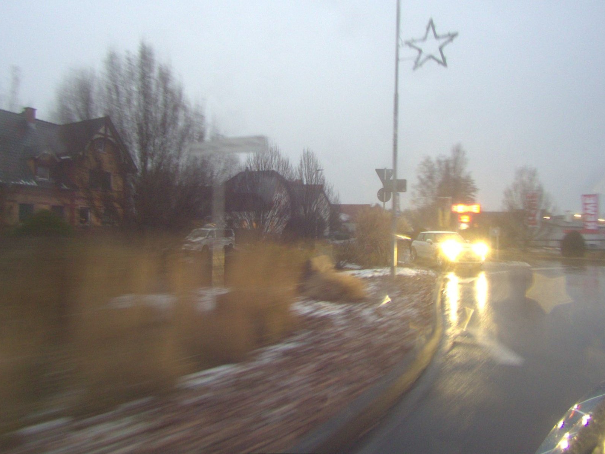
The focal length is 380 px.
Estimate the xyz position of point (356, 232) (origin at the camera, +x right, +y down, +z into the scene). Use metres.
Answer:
(2.03, 0.19, 14.53)

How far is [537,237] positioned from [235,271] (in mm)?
27051

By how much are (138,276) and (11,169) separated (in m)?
9.75

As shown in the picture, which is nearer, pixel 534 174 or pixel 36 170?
pixel 36 170

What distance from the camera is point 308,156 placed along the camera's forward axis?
2668 cm

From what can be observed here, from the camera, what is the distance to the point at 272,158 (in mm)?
22345

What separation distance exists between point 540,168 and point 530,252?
221 inches

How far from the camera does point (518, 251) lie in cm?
2684

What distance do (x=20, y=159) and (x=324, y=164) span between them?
19.0 meters

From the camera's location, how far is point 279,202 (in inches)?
842

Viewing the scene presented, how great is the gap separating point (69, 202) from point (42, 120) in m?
2.15

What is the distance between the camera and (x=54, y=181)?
9623 millimetres

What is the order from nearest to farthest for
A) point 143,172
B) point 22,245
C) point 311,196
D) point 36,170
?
point 22,245 < point 36,170 < point 143,172 < point 311,196

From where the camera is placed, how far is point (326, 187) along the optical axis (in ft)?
90.9

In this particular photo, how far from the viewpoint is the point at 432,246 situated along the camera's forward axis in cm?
1624

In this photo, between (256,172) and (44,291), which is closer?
(44,291)

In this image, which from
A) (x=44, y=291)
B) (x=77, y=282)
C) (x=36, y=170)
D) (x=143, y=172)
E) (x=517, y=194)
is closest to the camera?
(x=77, y=282)

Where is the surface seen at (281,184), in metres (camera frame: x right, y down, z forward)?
(-1.21, -2.35, 21.75)

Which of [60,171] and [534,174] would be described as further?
[534,174]

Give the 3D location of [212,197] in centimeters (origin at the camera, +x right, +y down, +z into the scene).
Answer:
(-303, -95, 1248)

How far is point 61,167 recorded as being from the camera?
9.65m

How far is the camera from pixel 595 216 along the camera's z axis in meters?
43.7

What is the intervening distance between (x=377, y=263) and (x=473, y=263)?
4.09 m
